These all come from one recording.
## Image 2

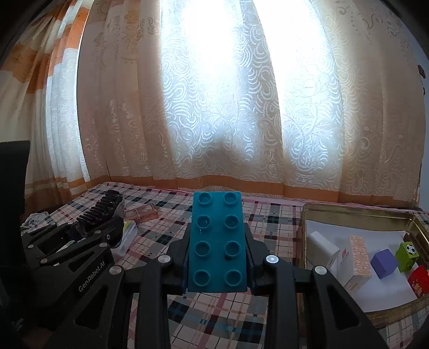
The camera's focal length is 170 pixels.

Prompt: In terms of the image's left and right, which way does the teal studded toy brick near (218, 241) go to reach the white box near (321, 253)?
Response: right

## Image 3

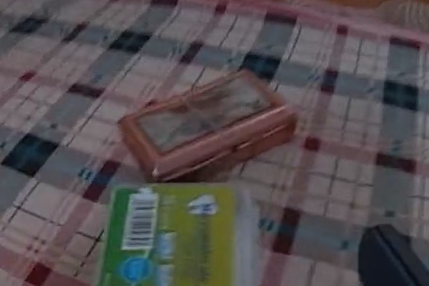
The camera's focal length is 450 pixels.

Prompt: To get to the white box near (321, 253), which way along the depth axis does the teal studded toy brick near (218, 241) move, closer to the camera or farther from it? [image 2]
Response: farther

